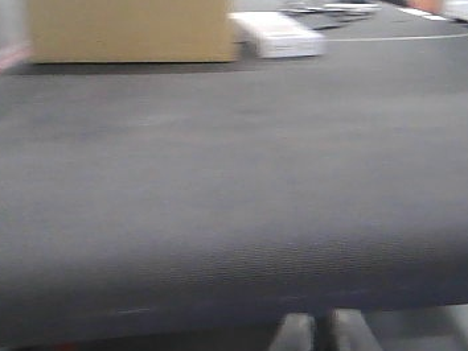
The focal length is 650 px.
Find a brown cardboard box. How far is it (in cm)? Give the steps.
Pixel: (99, 4)
Endpoints: (25, 4), (228, 4)
Span in the image = 228 − 25 = 203 px
True span ≈ 42.8 cm
Distance = focal length × true span ÷ span in the image = 650 × 42.8 ÷ 203 = 137.0 cm
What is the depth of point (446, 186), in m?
0.75
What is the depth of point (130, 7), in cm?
143.6
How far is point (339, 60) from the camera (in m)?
1.55
